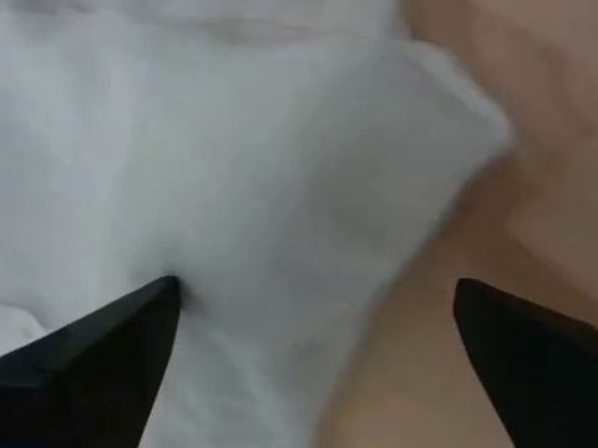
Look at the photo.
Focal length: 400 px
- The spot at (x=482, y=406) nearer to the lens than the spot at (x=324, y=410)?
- Yes
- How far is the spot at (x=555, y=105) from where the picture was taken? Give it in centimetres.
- 11.3 centimetres
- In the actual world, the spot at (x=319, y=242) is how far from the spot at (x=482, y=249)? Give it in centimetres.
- 5.2 centimetres
